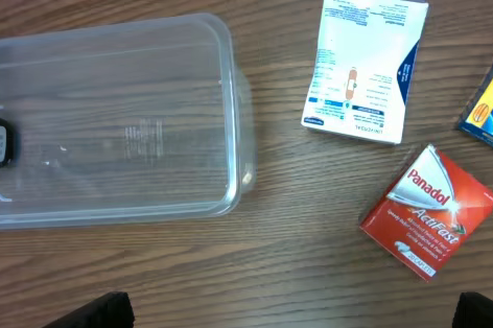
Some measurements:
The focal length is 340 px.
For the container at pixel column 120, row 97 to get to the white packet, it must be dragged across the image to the right.
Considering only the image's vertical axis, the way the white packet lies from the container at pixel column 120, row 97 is up.
